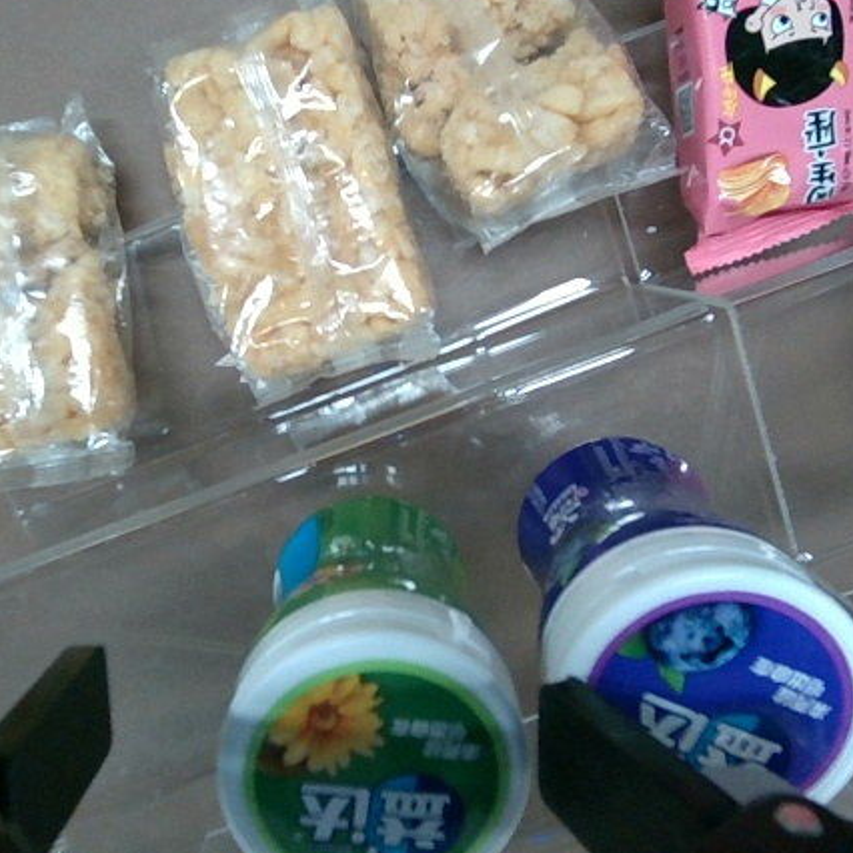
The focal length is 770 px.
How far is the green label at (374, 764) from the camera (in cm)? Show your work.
Real size ≈ 4.5 cm
Opposite edges: (247, 766), (509, 762)
Apparent size = √((509 − 247)² + (766 − 762)²) = 262 px
Depth = focal length × real size ÷ apparent size = 770 × 4.5 ÷ 262 = 13.2 cm
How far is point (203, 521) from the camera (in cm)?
23.0
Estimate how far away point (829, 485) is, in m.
0.301
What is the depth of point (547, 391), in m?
0.237
